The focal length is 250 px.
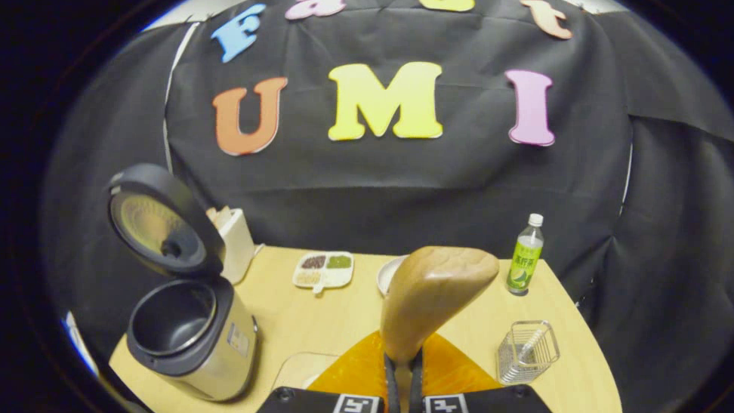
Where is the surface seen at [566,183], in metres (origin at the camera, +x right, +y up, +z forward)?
(0.679, 0.119, 0.625)

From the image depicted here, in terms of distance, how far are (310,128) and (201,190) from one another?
539 millimetres

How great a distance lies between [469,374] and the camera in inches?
2.78

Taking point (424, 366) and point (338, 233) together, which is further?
point (338, 233)

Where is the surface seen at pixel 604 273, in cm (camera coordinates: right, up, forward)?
(96.0, -27.7, 58.6)

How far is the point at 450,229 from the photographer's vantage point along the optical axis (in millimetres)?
781

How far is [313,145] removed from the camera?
771 millimetres

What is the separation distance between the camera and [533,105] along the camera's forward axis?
0.594 metres

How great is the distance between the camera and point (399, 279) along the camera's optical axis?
0.084 m

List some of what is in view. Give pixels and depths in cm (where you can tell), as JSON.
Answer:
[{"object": "green bottle", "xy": [524, 259], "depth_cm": 43.6}, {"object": "wire chopstick holder", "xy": [528, 352]}, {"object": "table", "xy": [307, 319], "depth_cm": 45.9}, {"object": "rice cooker", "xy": [190, 342]}]

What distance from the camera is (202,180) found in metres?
0.804

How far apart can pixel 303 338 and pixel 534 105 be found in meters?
0.981

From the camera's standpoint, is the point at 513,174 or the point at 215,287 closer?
the point at 215,287

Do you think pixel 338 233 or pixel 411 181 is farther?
pixel 338 233

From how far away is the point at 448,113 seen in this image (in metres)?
0.681

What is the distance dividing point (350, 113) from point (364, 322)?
2.230 feet

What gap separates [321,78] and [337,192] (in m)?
0.455

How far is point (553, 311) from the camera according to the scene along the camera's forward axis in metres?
0.369
